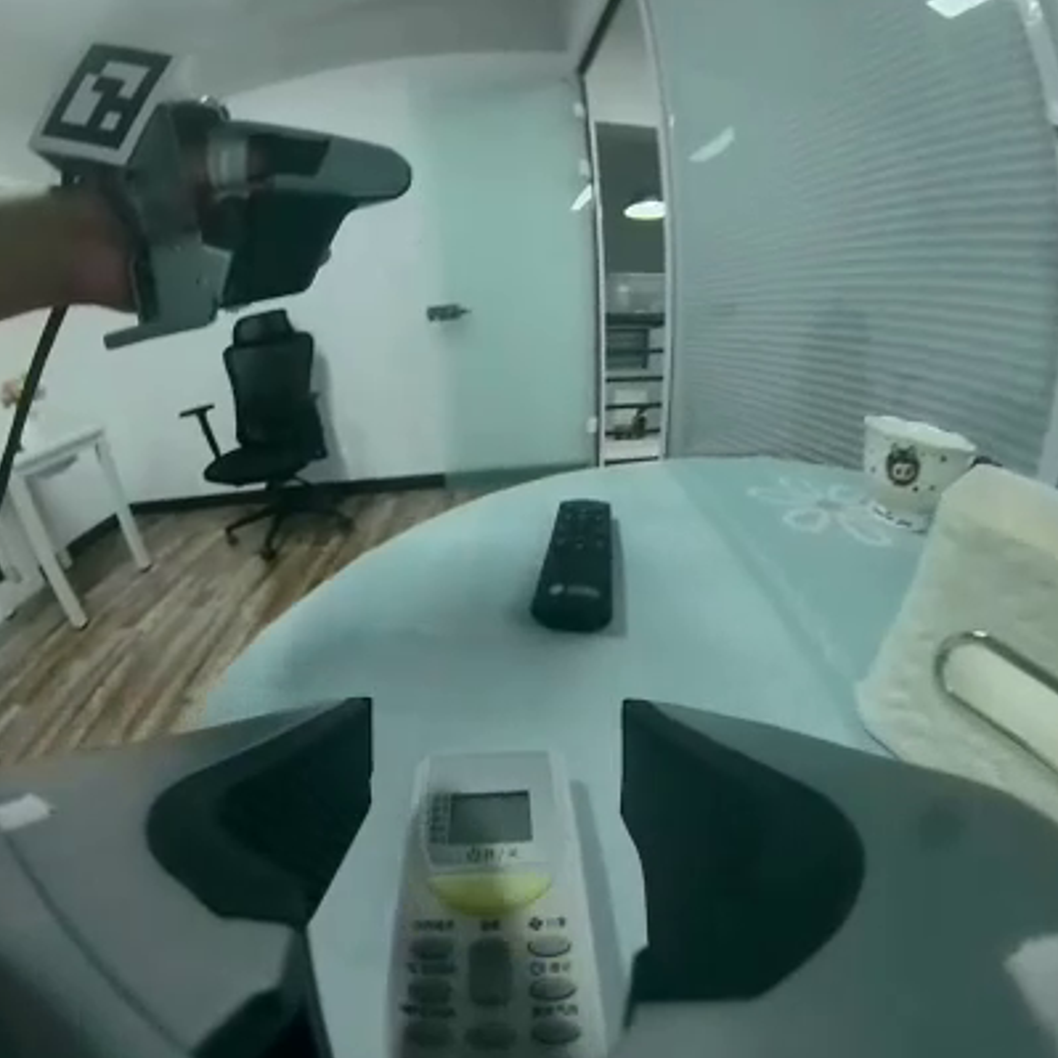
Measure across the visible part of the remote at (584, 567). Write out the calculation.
True size ≈ 4.1 cm
Endpoints: (544, 567), (611, 567)
Size in the image = 611 − 544 = 67 px
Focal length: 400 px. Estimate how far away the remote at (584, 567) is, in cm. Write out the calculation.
Distance = focal length × true size / size in the image = 400 × 4.1 / 67 = 24.5 cm
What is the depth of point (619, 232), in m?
1.816
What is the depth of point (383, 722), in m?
0.163
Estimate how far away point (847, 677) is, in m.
0.155
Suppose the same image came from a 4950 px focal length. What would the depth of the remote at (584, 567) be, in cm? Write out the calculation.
Distance = focal length × true size / size in the image = 4950 × 4.1 / 67 = 302.9 cm
